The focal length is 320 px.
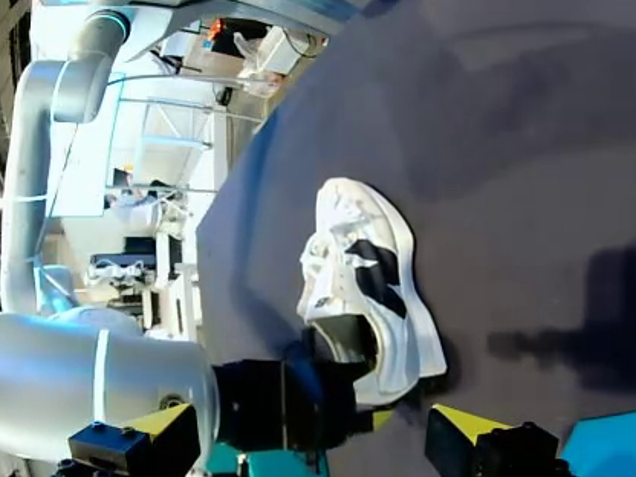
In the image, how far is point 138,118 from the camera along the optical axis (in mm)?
3147

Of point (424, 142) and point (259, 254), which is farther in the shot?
point (259, 254)

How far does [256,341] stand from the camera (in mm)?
701

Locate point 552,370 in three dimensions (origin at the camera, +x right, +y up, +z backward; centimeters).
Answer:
(21.3, -10.9, -21.6)

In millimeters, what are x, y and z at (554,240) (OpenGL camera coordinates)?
(211, 7, -234)

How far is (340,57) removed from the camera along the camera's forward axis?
1.676 feet

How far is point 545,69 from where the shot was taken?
0.235m

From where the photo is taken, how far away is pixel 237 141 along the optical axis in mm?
3082

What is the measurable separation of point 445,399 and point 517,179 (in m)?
0.245

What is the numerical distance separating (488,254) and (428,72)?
24.0cm

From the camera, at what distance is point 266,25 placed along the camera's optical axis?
2.242 metres

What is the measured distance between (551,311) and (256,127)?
2.824 meters

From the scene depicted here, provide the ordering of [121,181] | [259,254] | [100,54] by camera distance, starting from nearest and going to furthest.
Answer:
1. [100,54]
2. [259,254]
3. [121,181]

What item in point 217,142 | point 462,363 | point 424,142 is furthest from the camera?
point 217,142

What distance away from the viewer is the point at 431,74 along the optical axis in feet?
1.164

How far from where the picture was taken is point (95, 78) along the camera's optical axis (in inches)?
16.62

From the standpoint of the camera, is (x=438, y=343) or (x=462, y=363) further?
(x=438, y=343)

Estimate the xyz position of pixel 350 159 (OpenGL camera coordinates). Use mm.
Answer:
(49, 119, -474)

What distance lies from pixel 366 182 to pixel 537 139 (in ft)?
0.795

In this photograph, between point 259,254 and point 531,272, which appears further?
point 259,254

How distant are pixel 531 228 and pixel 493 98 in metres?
0.145

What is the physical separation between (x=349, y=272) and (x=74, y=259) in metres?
6.437

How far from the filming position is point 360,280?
32.2 centimetres
